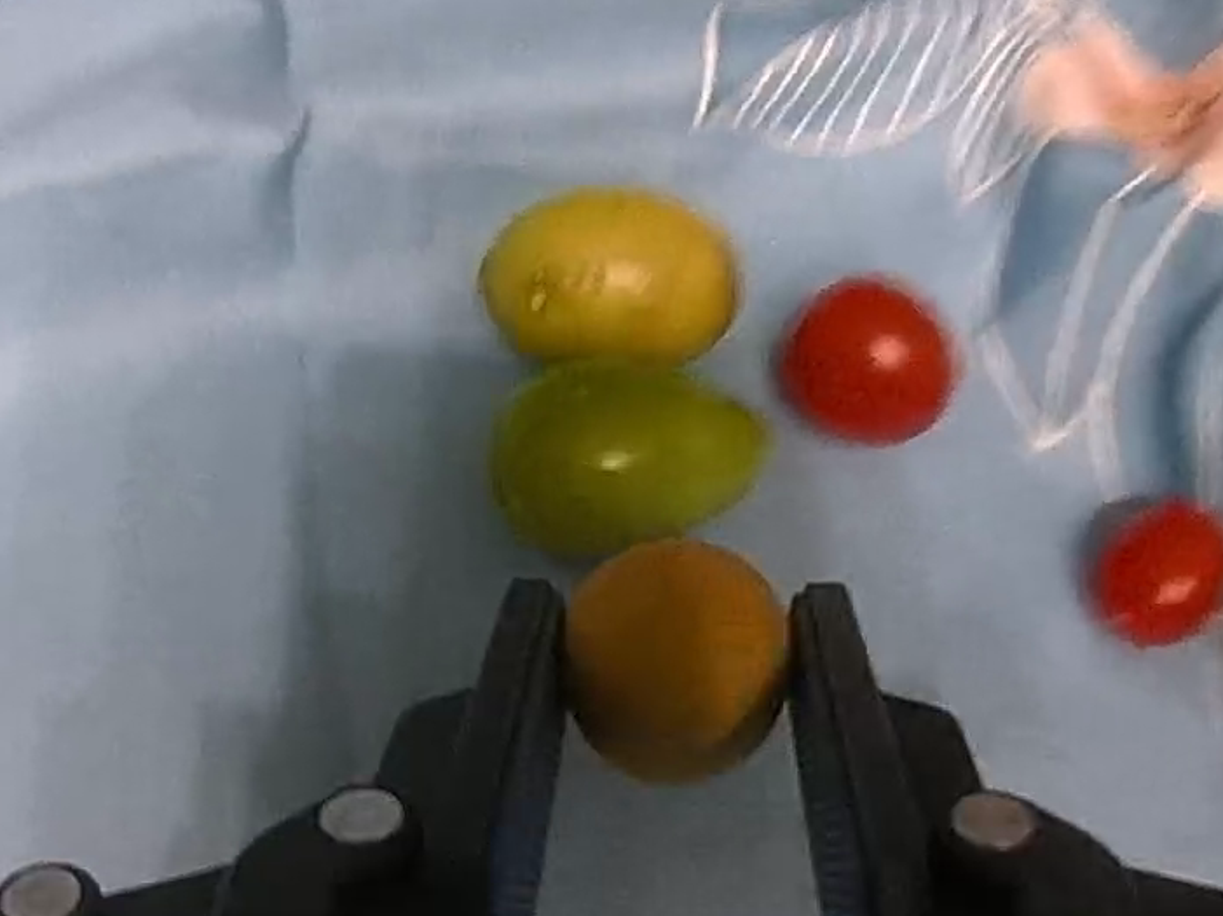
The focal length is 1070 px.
Using the wrist camera's axes, express the position of the blue cloth at pixel (77, 82) relative to the yellow lemon at pixel (606, 271) as left/right, up/down and forward/back distances. Report lengths in cm.
Left 11.1 cm, then up 4.1 cm, then forward 0.4 cm.
In this photo, would you say the orange fruit at pixel (672, 663) is down or up from the yellow lemon?
Down.
Which way, closer to the camera or farther from it, must the orange fruit at pixel (672, 663) be carried to arrive at the blue cloth at pixel (77, 82)?
Farther.
Imagine someone sliding the blue cloth at pixel (77, 82) over to the orange fruit at pixel (672, 663). Right or left, in the image?
Right.
Looking at this image, is the orange fruit at pixel (672, 663) narrow enough for a gripper whose fingers open to 5 cm?
Yes.
